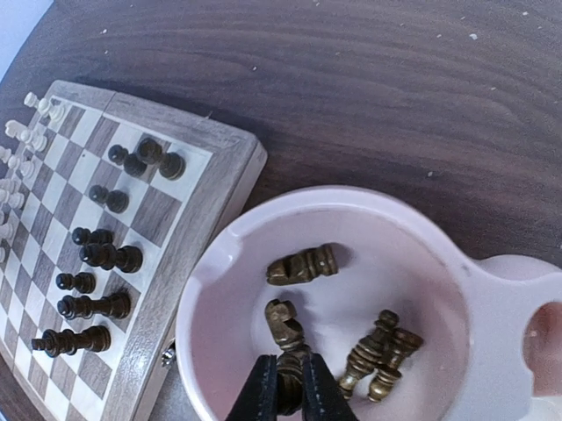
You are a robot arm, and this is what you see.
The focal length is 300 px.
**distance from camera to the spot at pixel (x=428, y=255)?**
11.3 cm

